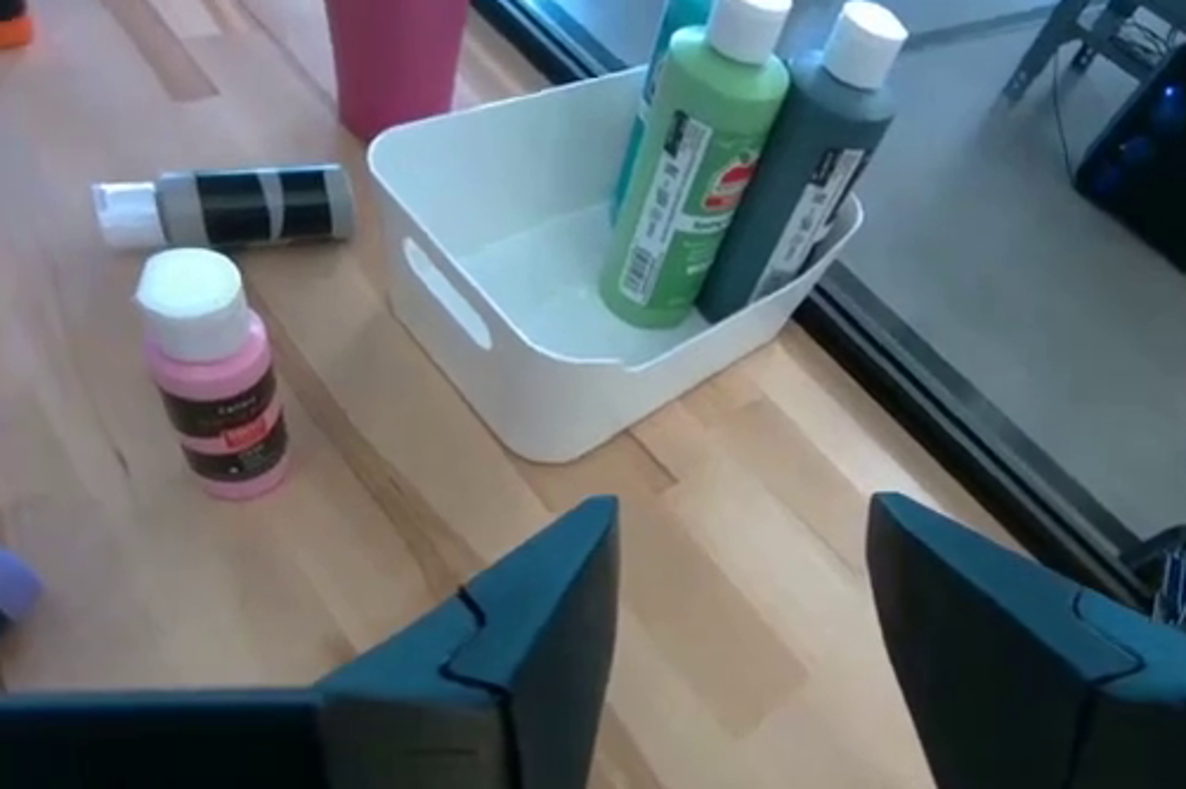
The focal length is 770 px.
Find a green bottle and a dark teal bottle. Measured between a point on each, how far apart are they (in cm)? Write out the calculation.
Green bottle: pixel (721, 90), depth ≈ 28.9 cm
Dark teal bottle: pixel (837, 116), depth ≈ 30.5 cm
Difference in the image plane ≈ 4.7 cm
Depth difference = 30.5 - 28.9 = 1.6 cm
Total distance = sqrt(difference in the image plane^2 + depth difference^2) = sqrt(4.7^2 + 1.6^2) = 5.0 cm
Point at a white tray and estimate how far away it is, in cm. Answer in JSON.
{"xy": [494, 173], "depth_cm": 36.1}
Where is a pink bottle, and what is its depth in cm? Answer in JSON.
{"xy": [206, 334], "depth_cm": 21.8}
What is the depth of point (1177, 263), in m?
2.32
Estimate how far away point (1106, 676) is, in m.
0.06
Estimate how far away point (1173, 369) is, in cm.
199.4
